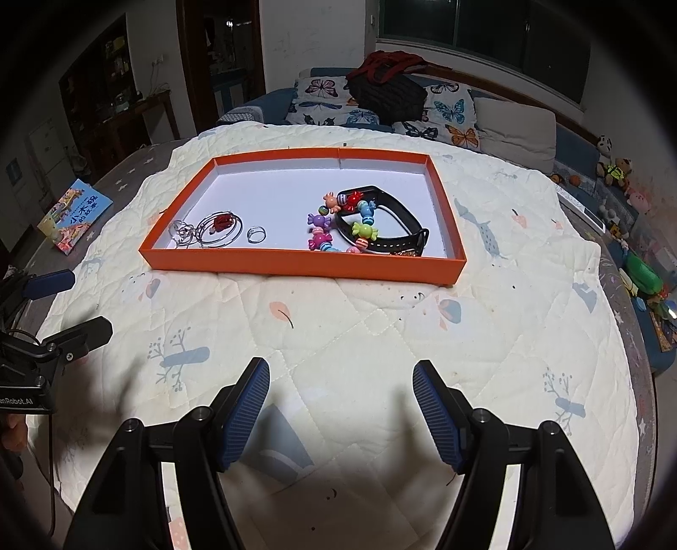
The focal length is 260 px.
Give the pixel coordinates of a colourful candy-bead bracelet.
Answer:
(338,224)

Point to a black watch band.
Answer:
(389, 236)

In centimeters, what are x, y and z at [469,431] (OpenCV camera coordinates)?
(4.1, 4.4, 6.6)

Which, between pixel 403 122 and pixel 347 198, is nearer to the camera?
pixel 347 198

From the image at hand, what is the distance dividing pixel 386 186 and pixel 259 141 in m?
0.264

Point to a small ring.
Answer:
(256, 234)

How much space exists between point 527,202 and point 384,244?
0.891ft

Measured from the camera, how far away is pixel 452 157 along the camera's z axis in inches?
14.07

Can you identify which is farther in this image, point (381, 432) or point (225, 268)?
point (225, 268)

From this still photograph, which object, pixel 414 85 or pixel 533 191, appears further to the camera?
pixel 414 85

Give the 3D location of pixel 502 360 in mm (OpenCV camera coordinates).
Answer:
(120, 50, 160)

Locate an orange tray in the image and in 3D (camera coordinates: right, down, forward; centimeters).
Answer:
(305, 264), at (-2.6, -2.1, 19.5)

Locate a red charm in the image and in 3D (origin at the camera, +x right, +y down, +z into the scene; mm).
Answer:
[219, 226], at (-125, -69, 246)

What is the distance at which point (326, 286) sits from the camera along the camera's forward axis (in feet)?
0.662

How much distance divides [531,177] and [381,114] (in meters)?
1.278

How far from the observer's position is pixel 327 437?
135mm

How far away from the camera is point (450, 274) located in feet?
0.616

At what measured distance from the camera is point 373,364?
0.164 meters

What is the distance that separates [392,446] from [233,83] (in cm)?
363.0

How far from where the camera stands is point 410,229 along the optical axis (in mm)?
228

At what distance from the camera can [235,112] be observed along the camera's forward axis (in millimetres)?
1056

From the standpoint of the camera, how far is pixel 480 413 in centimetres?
7.2

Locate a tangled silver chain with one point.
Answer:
(180, 232)
